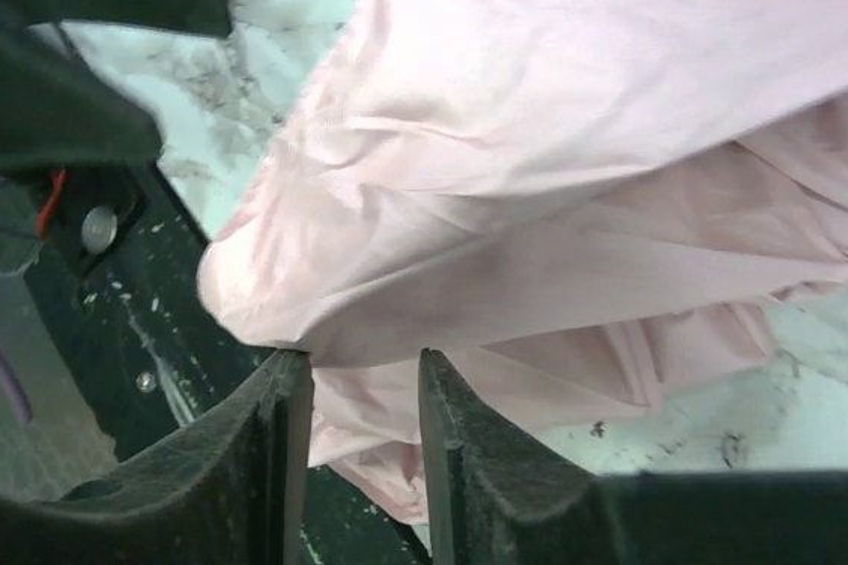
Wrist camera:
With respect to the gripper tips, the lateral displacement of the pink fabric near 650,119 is 0.048 m to the right.
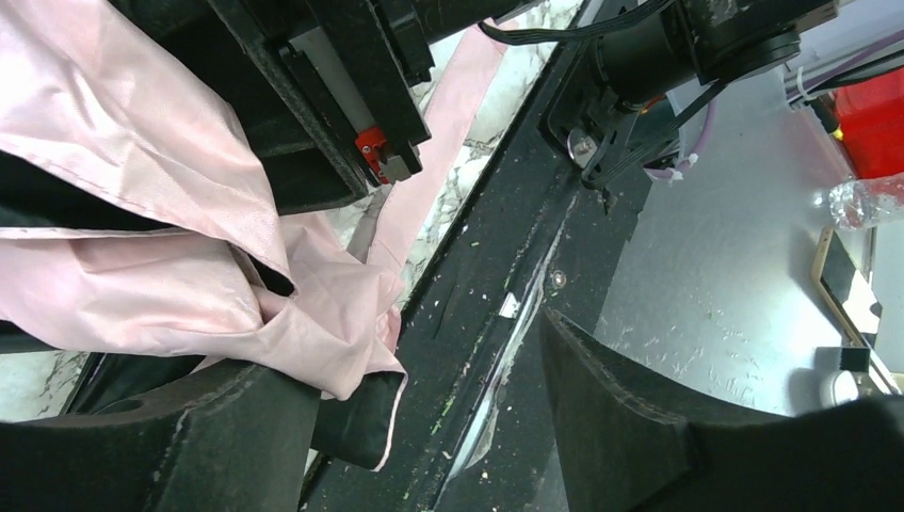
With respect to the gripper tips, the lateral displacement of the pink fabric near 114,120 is 0.053 m to the left.
